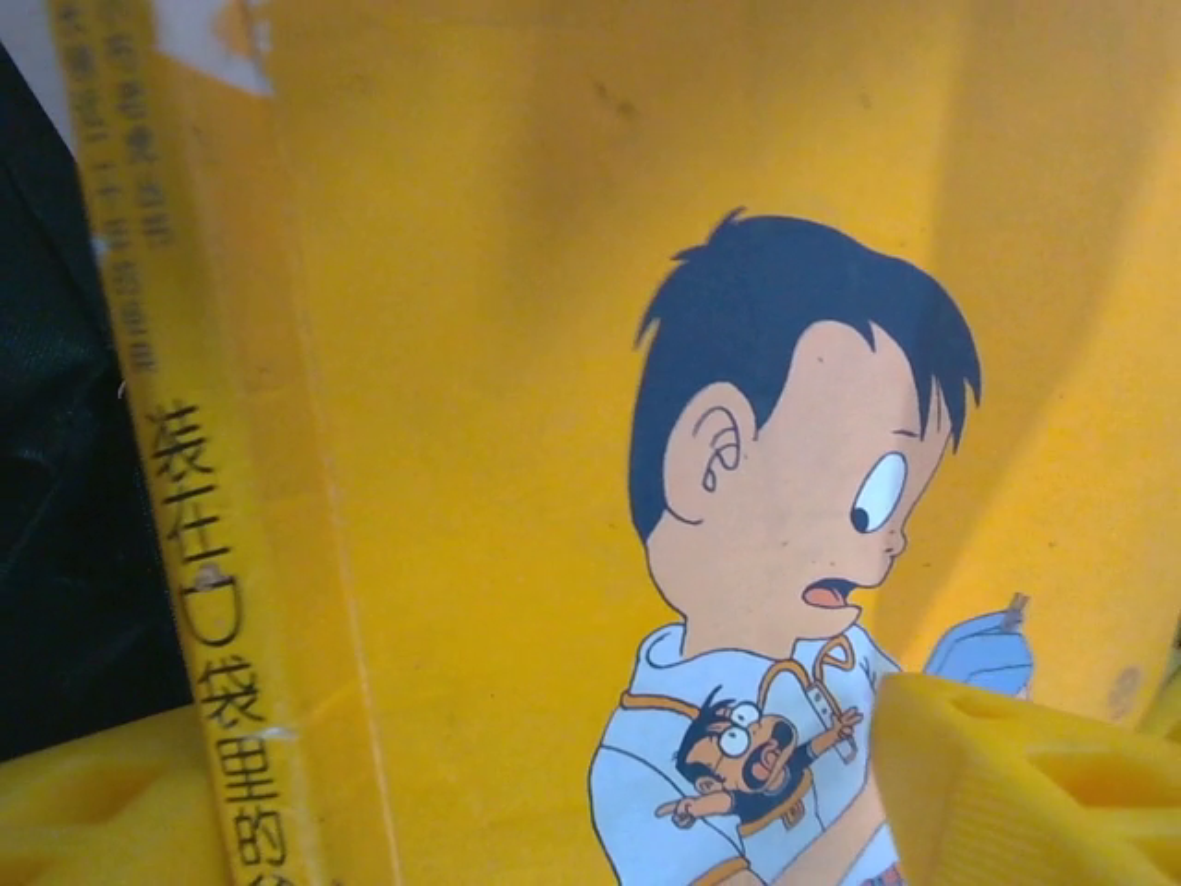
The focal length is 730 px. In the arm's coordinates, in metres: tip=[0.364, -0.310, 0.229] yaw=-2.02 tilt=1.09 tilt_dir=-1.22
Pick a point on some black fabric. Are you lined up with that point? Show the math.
Black fabric: at (87, 635)
Where the gripper would land, going straight down: (605, 708)
Gap right in the image ~ -0.012 m
Gap up in the image ~ 0.006 m
Image right, in the arm's axes = (cos(yaw), sin(yaw)) = (cos(-2.02), sin(-2.02)) = (-0.434, -0.901)
Image up, in the arm's axes = (-sin(yaw), cos(yaw)) = (0.901, -0.434)
Move = gap right * image right + gap up * image up = -0.012 * (-0.434, -0.901) + 0.006 * (0.901, -0.434) = (0.011, 0.008) m
Target = tip + move = (0.364, -0.310) + (0.011, 0.008) = (0.375, -0.302) m
Distance to move = sqrt(0.011**2 + 0.008**2) = 0.014 m
Lined up (within 0.02 m)? 0.014 < 0.02, so yes
